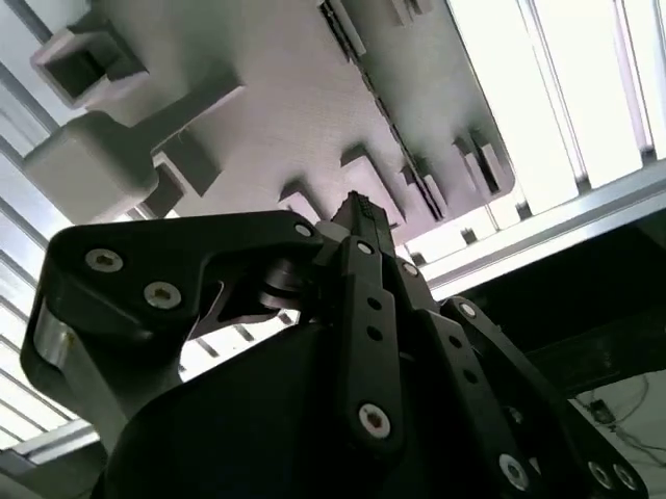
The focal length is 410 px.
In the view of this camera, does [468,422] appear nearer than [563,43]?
Yes

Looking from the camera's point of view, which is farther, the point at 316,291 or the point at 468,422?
the point at 316,291

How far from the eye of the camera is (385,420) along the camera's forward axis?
6.7cm

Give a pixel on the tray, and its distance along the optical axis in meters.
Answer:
(259, 104), 0.243 meters

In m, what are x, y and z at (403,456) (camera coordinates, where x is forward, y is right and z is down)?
(0.064, 0.011, 0.033)

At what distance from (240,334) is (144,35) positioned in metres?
0.232

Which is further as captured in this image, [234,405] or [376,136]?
[376,136]

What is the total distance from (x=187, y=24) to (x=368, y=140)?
0.119m

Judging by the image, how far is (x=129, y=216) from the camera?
29.3cm

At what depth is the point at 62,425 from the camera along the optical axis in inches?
17.05

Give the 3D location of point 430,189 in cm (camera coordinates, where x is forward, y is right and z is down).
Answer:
(24.3, 5.8, -3.3)

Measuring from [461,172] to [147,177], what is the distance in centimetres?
19.3

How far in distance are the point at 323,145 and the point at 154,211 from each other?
10.9 centimetres

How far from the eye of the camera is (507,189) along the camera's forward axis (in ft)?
0.866

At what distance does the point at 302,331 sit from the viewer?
88mm

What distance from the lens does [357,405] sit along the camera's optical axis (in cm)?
6.7

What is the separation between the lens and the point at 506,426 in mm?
76

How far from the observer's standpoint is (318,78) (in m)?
0.234
